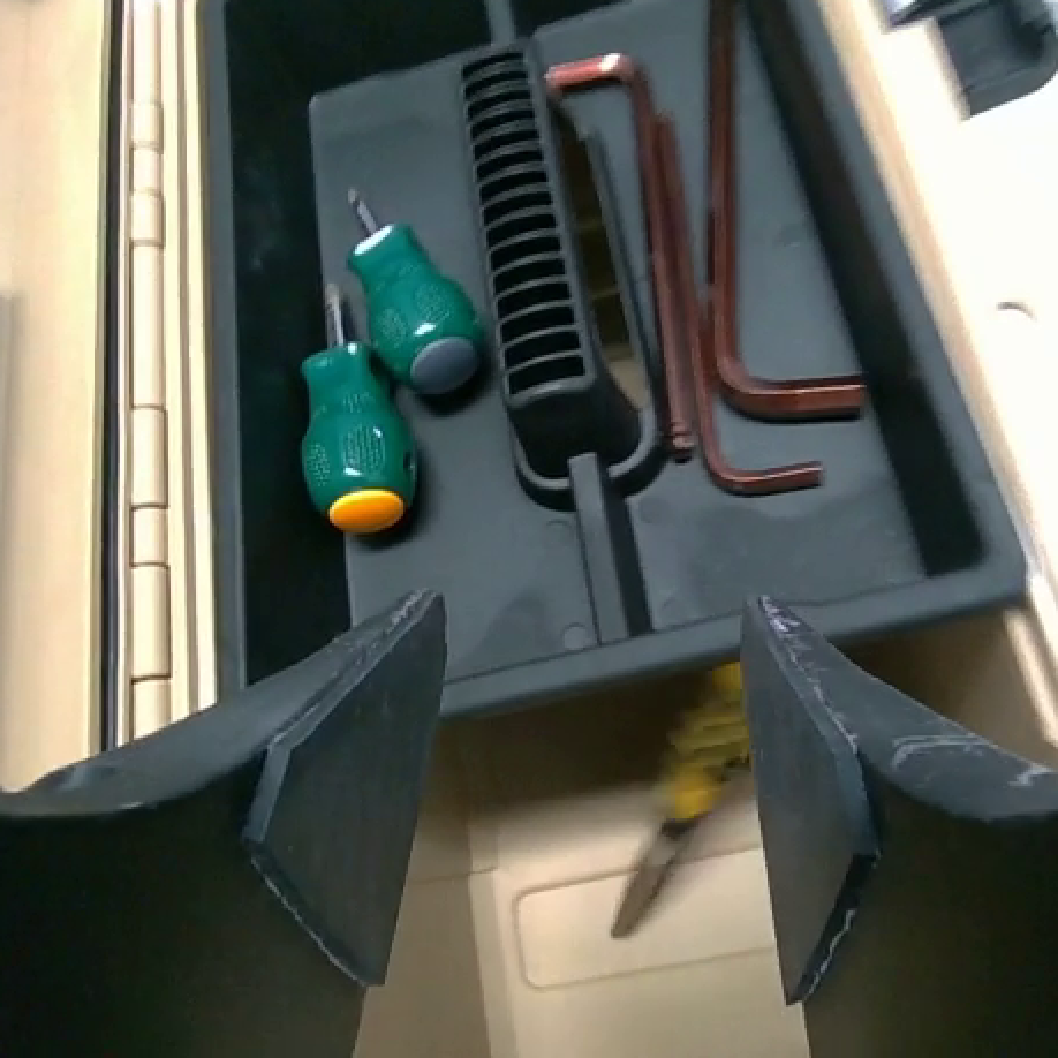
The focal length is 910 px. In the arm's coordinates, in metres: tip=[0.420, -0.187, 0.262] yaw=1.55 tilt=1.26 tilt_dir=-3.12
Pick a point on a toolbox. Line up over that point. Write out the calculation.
Toolbox: pixel (139, 137)
Where the gripper would land: (636, 690)
Gap right in the image: about -0.166 m
Gap up in the image: about 0.184 m
Image right, in the arm's axes = (cos(yaw), sin(yaw)) = (cos(1.55), sin(1.55)) = (0.021, 1.000)
Image up, in the arm's axes = (-sin(yaw), cos(yaw)) = (-1.000, 0.021)
Move = gap right * image right + gap up * image up = -0.166 * (0.021, 1.000) + 0.184 * (-1.000, 0.021) = (-0.187, -0.162) m
Target = tip + move = (0.420, -0.187) + (-0.187, -0.162) = (0.233, -0.349) m
Length of the move = sqrt((-0.187)^2 + (-0.162)^2) = 0.247 m
Already lined up (within 0.02 m)? 0.247 >= 0.02, so no
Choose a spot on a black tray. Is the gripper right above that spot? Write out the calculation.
Black tray: pixel (333, 54)
Where the gripper would land: (636, 690)
Gap right in the image: about -0.122 m
Gap up in the image: about 0.251 m
Image right, in the arm's axes = (cos(yaw), sin(yaw)) = (cos(1.55), sin(1.55)) = (0.021, 1.000)
Image up, in the arm's axes = (-sin(yaw), cos(yaw)) = (-1.000, 0.021)
Move = gap right * image right + gap up * image up = -0.122 * (0.021, 1.000) + 0.251 * (-1.000, 0.021) = (-0.254, -0.117) m
Target = tip + move = (0.420, -0.187) + (-0.254, -0.117) = (0.166, -0.304) m
Length of the move = sqrt((-0.254)^2 + (-0.117)^2) = 0.280 m
Lined up (within 0.02 m)? 0.280 >= 0.02, so no
